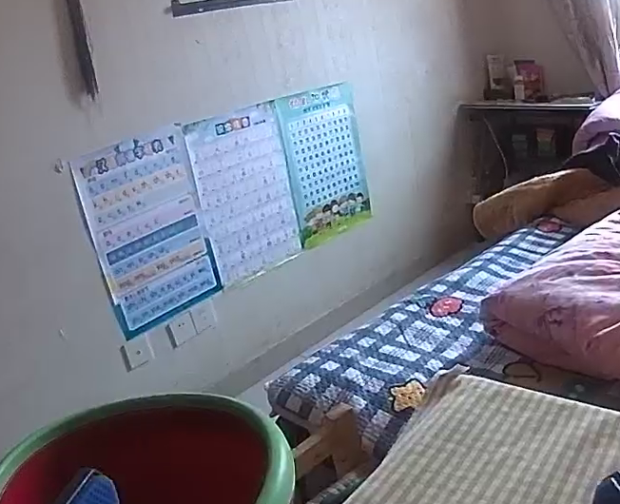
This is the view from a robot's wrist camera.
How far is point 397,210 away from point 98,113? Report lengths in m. about 1.44 meters
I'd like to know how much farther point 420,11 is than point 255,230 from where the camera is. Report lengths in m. about 0.49 meters
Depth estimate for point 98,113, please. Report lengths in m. about 1.63 meters
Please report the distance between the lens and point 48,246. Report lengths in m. about 1.58 meters
